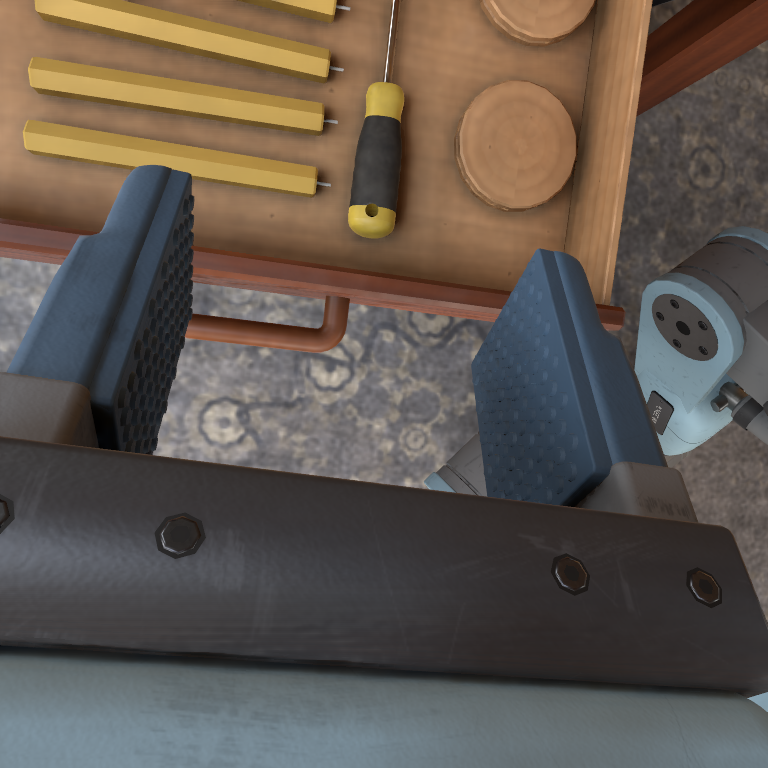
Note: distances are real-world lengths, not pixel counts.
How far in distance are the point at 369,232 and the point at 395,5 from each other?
15.7 centimetres

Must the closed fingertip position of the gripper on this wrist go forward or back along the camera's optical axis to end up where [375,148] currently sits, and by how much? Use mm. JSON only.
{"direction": "forward", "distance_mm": 271}

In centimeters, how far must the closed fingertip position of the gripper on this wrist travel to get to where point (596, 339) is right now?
5.1

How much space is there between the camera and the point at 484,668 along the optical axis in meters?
0.061

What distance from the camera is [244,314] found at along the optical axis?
1051 mm

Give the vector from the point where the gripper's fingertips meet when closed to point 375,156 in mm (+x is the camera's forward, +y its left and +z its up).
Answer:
(270, -1, 129)

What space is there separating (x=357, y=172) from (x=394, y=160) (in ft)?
0.085

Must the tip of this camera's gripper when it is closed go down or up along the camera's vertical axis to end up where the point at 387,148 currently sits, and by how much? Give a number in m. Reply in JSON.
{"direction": "up", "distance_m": 0.134}

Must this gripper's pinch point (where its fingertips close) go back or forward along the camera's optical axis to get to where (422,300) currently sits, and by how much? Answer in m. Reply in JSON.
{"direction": "forward", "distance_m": 0.237}

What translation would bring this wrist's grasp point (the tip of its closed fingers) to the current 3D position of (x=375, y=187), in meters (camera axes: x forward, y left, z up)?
(0.270, -0.001, 0.108)

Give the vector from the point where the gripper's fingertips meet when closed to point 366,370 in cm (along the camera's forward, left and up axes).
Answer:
(97.1, 2.5, 0.3)

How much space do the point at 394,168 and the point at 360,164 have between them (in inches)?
0.90

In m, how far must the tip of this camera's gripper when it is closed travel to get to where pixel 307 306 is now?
0.957

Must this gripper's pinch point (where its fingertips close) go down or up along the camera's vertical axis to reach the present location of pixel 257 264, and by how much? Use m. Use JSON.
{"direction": "up", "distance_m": 0.047}

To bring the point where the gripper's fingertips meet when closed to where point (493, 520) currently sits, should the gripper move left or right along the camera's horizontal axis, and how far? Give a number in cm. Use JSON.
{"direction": "right", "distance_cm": 1.9}

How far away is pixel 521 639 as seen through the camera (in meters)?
0.063

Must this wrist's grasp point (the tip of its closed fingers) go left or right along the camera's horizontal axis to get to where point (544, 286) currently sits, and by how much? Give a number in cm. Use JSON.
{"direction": "right", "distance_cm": 3.7}

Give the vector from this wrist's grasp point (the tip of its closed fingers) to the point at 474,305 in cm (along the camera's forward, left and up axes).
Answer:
(24.3, -6.2, 2.7)

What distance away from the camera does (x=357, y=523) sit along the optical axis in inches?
2.62

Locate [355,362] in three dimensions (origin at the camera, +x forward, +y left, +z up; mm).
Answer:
(1095, 52, 39)
